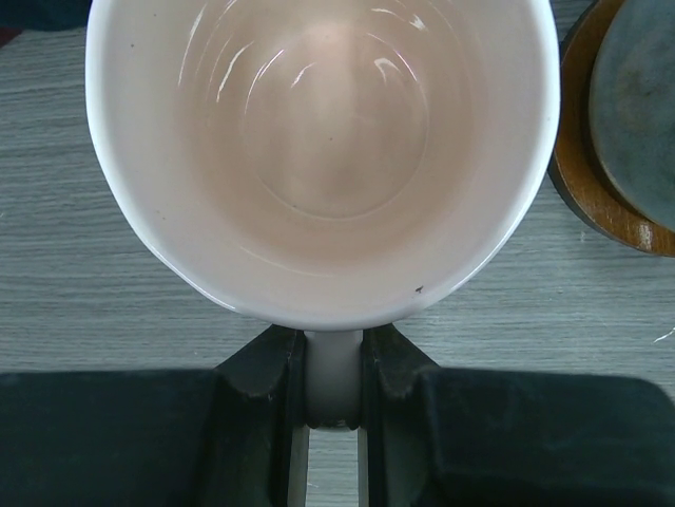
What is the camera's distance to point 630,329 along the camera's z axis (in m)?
0.172

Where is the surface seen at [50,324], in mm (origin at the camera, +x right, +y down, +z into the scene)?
(-145, 35, 205)

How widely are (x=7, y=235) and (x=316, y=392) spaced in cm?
18.8

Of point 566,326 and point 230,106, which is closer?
point 230,106

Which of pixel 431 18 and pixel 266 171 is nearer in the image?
pixel 431 18

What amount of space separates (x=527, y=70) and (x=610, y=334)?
0.137 m

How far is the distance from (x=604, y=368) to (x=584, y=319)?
24 millimetres

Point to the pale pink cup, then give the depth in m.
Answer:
(322, 158), 0.135 m

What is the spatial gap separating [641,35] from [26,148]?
0.235 m

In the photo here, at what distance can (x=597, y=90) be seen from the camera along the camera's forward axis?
121 millimetres

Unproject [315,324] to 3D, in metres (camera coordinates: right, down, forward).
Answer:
(-0.005, 0.015, 0.087)

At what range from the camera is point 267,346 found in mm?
94

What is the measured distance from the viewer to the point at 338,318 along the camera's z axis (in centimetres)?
8.7

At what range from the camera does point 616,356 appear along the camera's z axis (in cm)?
17.5

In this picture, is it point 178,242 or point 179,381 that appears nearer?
point 179,381

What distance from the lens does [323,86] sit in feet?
0.431

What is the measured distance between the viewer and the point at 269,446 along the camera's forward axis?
0.056 meters

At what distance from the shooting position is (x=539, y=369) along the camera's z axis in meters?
0.180
